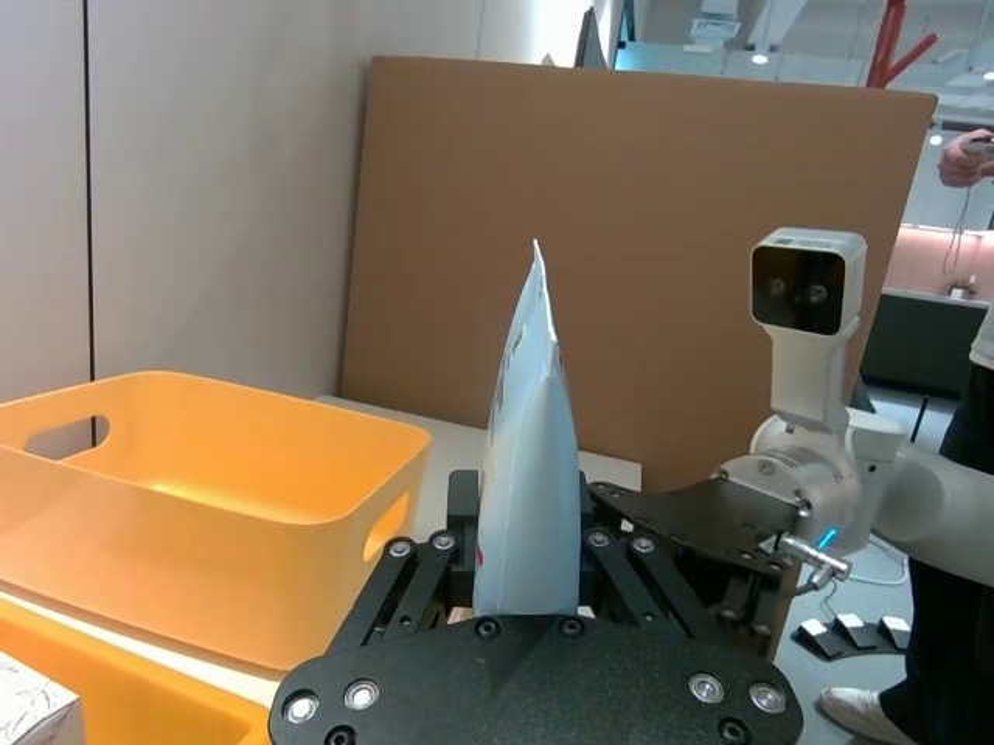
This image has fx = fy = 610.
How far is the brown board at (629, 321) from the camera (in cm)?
80.4
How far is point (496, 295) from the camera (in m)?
0.876
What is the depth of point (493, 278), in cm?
87.3
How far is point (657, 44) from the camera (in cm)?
390.5
